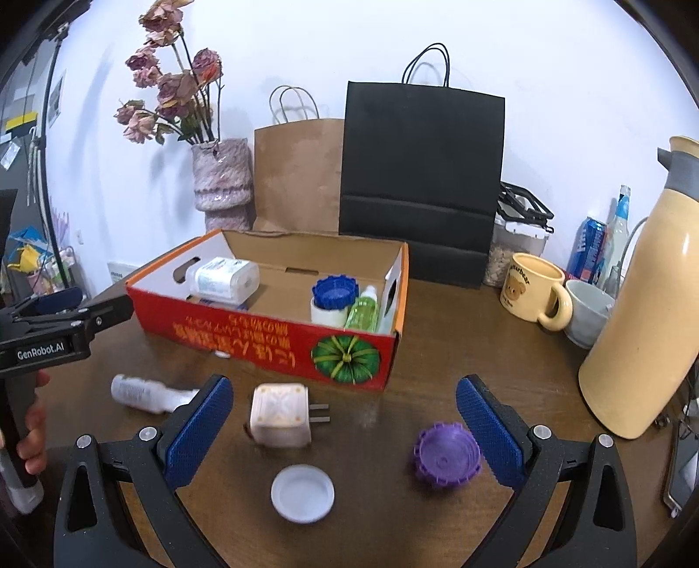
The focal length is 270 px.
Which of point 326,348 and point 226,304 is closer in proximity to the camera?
point 326,348

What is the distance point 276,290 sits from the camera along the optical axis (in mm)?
388

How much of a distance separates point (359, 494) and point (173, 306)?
24.2cm

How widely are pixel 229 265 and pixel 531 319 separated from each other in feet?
1.411

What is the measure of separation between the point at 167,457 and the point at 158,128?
0.613 m

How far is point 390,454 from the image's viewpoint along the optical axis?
178 mm

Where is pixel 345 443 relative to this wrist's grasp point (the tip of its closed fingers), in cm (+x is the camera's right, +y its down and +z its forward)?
(-0.1, 7.7, 5.7)

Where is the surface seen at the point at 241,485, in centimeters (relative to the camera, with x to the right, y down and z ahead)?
(-7.4, 13.5, 14.7)

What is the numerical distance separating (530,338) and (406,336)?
0.590 feet

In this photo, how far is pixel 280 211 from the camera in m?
0.501

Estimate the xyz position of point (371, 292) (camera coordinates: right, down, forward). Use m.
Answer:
(0.033, -0.005, 0.340)

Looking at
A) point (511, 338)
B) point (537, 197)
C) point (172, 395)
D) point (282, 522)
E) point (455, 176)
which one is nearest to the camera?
point (282, 522)

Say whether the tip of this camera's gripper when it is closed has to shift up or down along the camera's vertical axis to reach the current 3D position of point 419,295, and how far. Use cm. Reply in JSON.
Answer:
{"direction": "up", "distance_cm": 3.8}

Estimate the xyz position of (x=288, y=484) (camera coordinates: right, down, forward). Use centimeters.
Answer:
(-3.7, 12.2, 14.0)

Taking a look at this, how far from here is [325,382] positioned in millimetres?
240

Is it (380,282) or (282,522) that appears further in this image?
(380,282)

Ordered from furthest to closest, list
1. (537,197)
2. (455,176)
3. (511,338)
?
1. (537,197)
2. (455,176)
3. (511,338)

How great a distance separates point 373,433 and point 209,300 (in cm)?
27.7

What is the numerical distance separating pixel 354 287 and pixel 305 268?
6.21 inches

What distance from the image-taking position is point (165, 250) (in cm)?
74.0

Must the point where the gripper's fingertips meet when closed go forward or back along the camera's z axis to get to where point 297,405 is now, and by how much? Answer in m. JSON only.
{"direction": "forward", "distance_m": 0.052}

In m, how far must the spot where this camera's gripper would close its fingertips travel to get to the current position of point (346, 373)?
0.101

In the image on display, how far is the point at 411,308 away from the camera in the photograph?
1.180 feet

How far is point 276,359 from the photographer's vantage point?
0.782ft

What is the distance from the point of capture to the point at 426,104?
0.312 m

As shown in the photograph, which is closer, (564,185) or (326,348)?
(326,348)

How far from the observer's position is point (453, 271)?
41.5 centimetres
